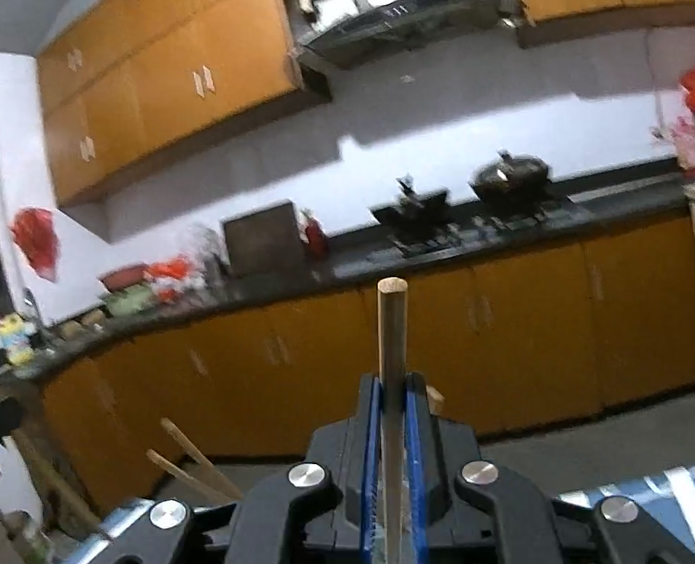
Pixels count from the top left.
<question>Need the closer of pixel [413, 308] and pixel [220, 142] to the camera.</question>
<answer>The closer one is pixel [413, 308].</answer>
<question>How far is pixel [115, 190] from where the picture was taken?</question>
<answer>It's 2.42 m away.</answer>
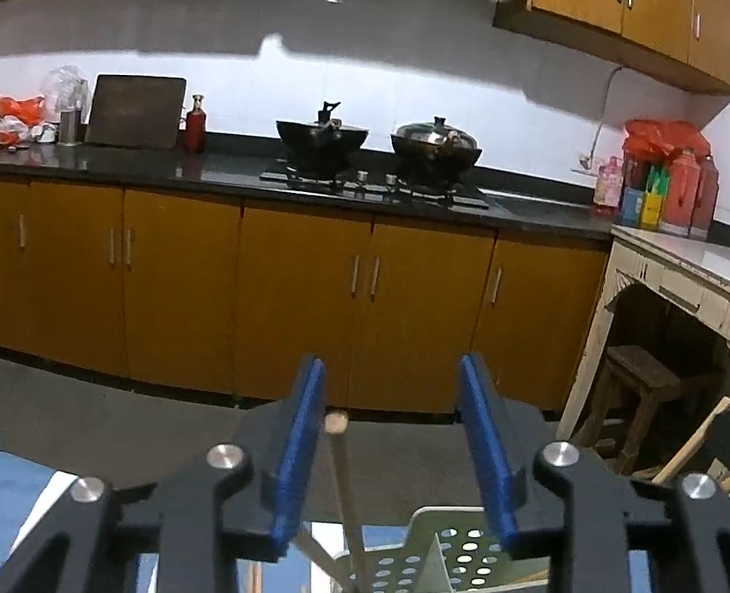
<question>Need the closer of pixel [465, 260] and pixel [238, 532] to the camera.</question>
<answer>The closer one is pixel [238, 532].</answer>
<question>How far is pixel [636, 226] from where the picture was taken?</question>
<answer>It's 1.70 m away.</answer>
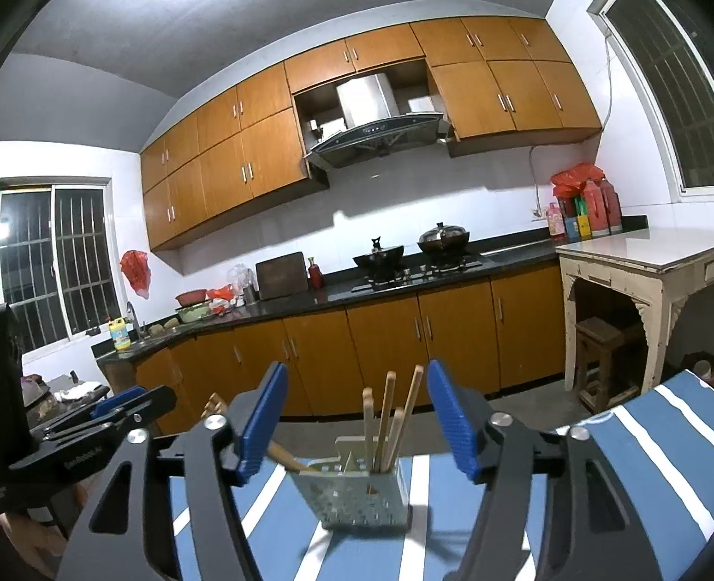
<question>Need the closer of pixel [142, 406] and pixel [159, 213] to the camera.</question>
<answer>The closer one is pixel [142, 406].</answer>
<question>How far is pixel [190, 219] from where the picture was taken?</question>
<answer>It's 1.89 m away.</answer>
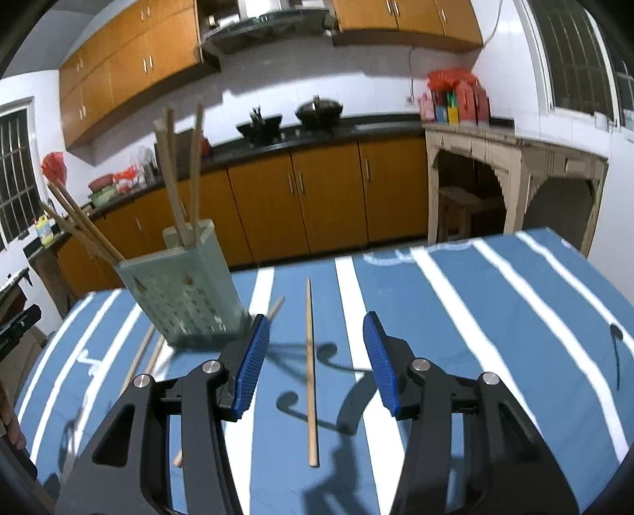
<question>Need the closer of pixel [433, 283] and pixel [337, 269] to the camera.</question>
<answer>The closer one is pixel [433, 283].</answer>
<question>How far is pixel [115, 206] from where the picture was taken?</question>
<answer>It's 1.34 m away.</answer>
